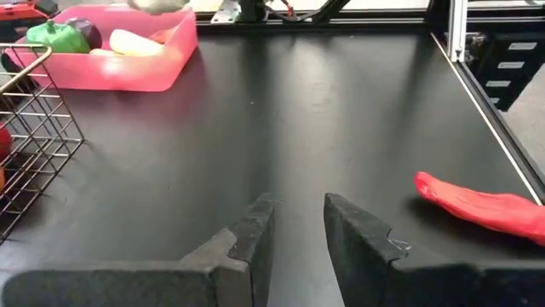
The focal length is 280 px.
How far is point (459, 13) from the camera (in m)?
0.466
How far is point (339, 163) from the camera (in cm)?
32.7
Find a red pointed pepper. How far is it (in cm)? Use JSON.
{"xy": [504, 212], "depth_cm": 23.7}
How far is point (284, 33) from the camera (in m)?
0.558
